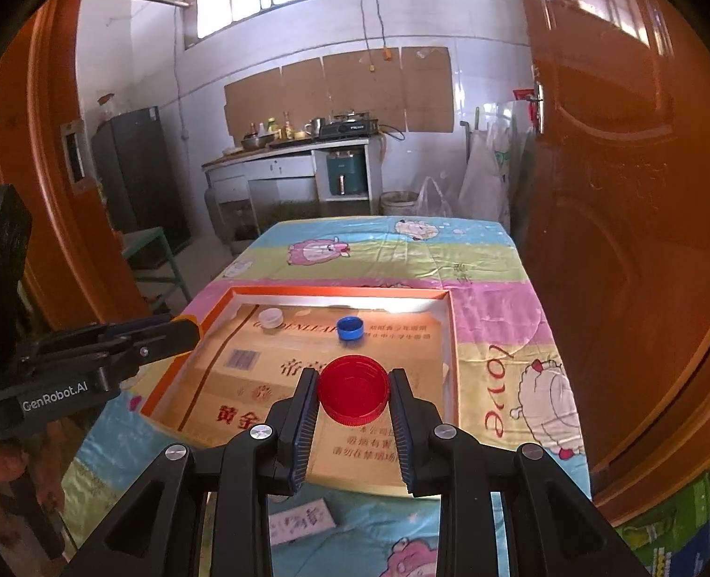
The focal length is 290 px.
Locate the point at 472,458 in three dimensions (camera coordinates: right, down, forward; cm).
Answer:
(3.2, 4.6, 6.4)

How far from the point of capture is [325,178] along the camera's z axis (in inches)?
68.26

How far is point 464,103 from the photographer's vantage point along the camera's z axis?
1600mm

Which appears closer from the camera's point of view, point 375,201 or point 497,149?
point 497,149

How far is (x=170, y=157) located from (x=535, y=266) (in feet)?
10.274

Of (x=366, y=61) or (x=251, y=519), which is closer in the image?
(x=251, y=519)

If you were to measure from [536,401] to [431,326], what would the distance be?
0.146 meters

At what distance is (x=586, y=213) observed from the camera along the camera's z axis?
514mm

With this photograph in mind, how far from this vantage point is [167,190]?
223.5 centimetres

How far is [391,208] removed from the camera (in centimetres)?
179.8

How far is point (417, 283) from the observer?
406 millimetres

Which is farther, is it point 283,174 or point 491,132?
point 283,174

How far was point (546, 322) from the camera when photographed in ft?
1.021

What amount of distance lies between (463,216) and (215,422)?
1.476m

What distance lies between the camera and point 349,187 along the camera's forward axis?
5.742 ft

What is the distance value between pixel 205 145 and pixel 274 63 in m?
0.996

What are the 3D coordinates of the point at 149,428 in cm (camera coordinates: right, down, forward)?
(-22.8, 15.1, 23.1)

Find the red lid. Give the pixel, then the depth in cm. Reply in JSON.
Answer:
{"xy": [353, 390], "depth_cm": 11.5}
